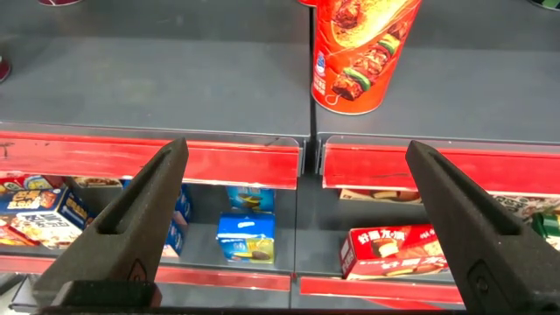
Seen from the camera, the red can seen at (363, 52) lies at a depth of 201 millimetres.
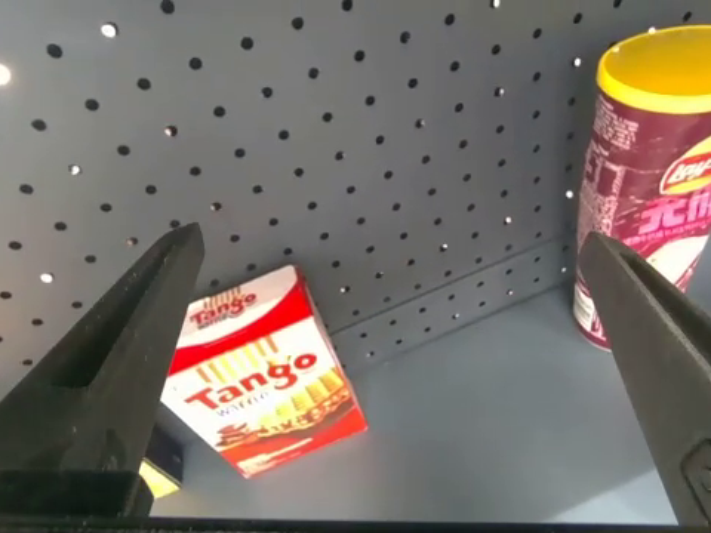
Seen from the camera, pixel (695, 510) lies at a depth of 85 millimetres.
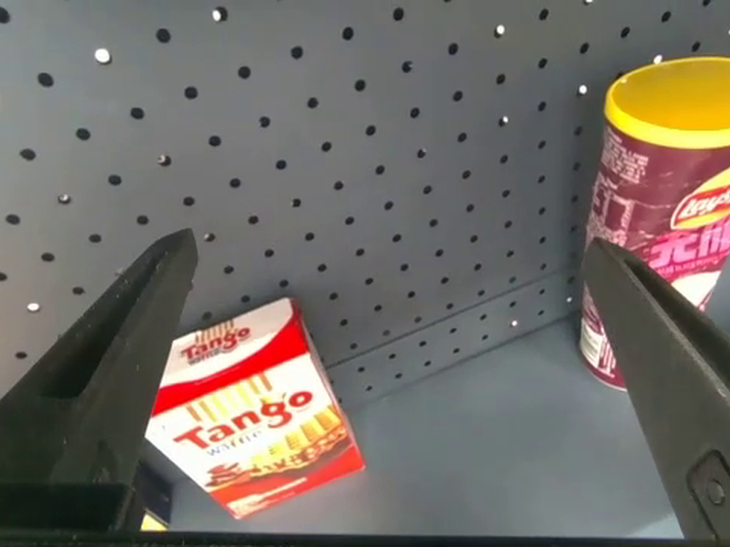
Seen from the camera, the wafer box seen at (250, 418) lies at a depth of 280 millimetres.
